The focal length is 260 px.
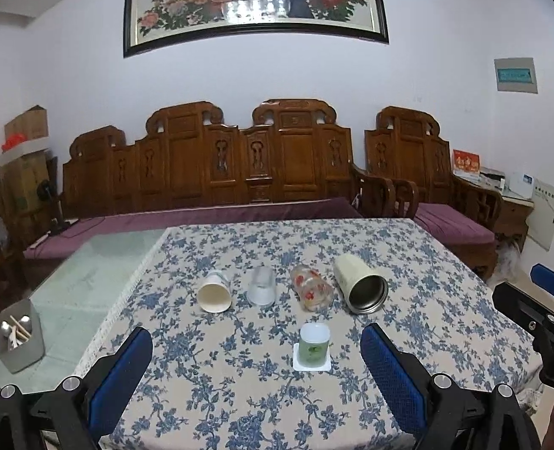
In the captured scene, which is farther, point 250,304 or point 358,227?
point 358,227

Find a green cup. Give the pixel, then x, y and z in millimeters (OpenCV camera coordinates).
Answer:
[314, 344], at (57, 176, 353)

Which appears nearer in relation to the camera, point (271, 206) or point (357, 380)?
point (357, 380)

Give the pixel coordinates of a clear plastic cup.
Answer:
(262, 285)

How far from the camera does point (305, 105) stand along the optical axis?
1520mm

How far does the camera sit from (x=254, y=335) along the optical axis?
445 millimetres

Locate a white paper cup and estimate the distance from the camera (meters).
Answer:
[214, 292], 0.497 meters

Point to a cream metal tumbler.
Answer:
(360,284)

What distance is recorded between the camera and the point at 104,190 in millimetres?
1547

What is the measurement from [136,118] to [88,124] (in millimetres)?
446

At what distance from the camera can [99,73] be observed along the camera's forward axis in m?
1.353

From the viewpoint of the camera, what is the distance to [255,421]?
282 mm

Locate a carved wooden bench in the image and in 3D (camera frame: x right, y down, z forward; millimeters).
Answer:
(241, 166), at (-216, -365, 1574)

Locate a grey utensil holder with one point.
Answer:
(20, 341)

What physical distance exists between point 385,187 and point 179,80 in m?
1.409

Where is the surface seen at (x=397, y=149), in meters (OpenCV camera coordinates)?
(0.818, -0.523, 1.581)

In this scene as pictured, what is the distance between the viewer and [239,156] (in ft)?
5.141

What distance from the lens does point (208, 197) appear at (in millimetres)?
1587

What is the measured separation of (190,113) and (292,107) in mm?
643

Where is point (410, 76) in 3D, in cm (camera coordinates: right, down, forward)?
(97.0, -109.1, 146.8)

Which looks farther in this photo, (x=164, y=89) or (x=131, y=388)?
(x=164, y=89)

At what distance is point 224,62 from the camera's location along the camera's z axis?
1.429 metres

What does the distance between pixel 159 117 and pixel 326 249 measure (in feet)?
4.632
